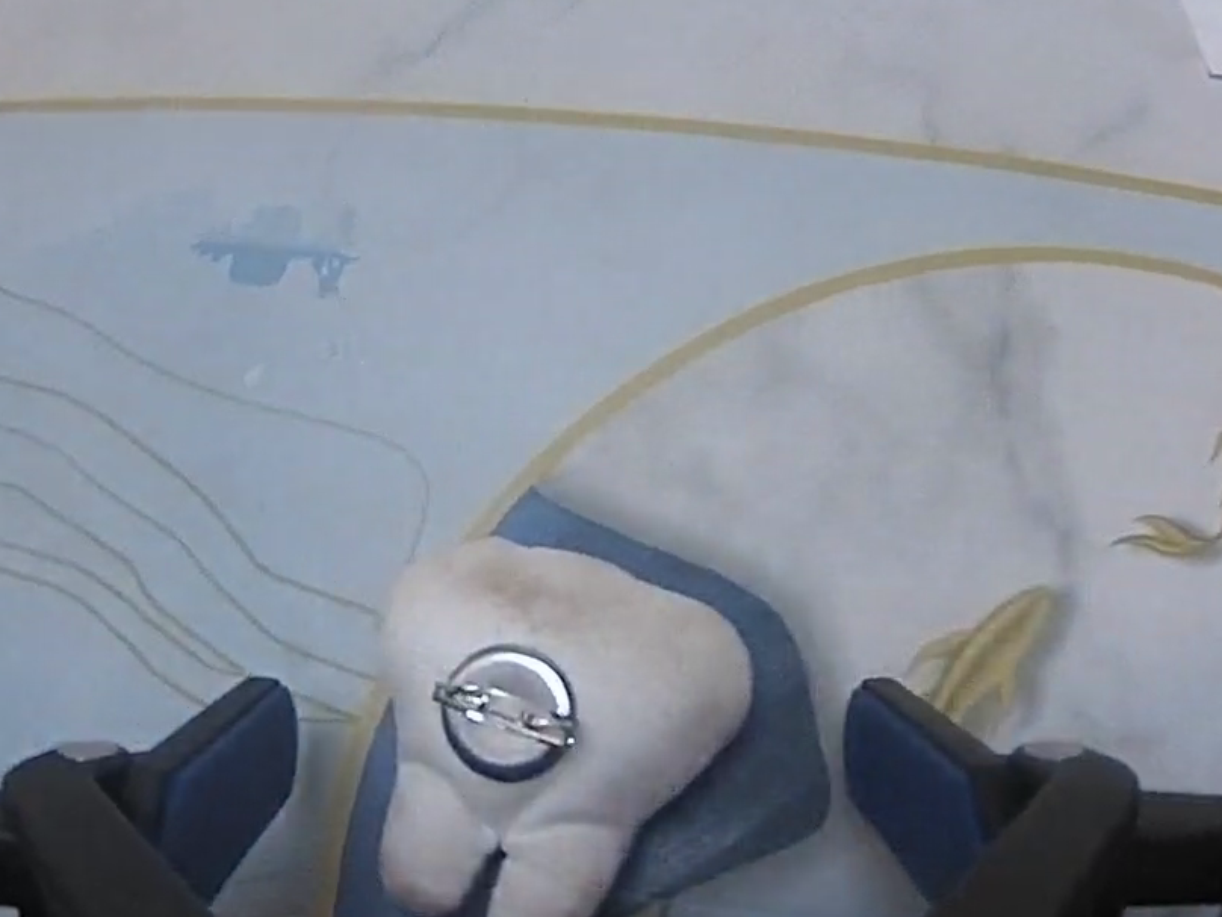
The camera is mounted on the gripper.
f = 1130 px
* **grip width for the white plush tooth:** 0.043 m.
